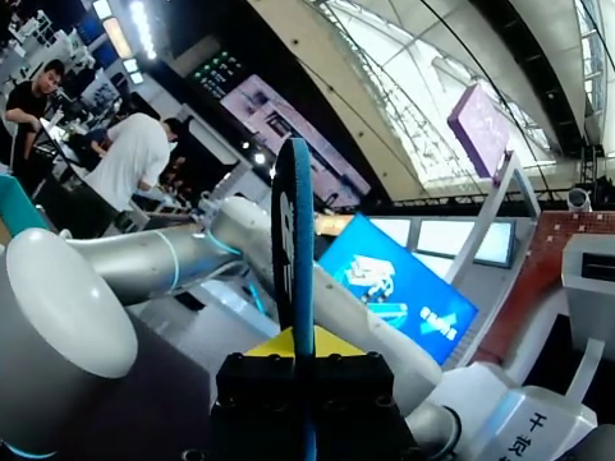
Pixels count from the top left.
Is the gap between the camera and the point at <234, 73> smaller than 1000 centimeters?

Yep.

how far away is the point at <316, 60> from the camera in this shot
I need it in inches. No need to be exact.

183 inches.

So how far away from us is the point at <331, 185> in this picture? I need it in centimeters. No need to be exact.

633 centimeters.

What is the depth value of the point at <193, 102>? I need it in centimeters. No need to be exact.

534 centimeters.

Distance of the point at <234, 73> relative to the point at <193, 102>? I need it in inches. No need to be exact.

46 inches.

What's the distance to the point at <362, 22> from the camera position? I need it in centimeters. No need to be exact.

377 centimeters.

